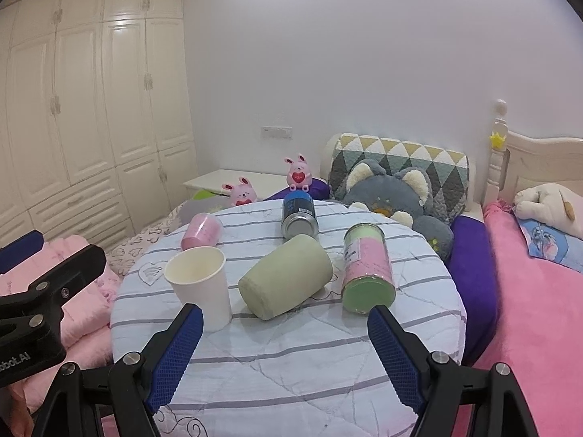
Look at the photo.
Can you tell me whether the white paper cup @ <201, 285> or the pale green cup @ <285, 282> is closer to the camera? white paper cup
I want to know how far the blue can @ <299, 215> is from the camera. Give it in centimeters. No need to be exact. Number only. 42
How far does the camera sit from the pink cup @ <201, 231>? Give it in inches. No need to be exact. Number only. 16
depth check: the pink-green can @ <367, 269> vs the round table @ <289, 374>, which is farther pink-green can
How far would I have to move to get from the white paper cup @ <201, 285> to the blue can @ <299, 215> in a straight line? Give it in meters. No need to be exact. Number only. 0.23
